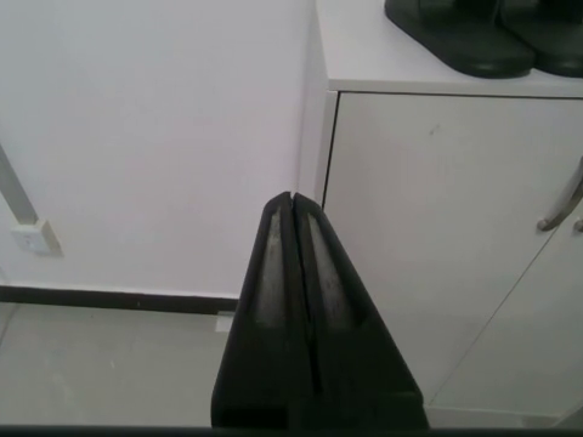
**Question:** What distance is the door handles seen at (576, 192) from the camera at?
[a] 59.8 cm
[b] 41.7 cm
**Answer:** [b]

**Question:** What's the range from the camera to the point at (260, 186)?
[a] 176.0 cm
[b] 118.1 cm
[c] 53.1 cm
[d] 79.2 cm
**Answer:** [d]

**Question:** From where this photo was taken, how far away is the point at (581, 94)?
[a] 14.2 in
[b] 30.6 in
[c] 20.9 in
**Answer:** [a]

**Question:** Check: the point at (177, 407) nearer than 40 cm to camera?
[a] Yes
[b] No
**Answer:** [b]

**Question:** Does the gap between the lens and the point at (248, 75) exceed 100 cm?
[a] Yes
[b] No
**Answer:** [b]

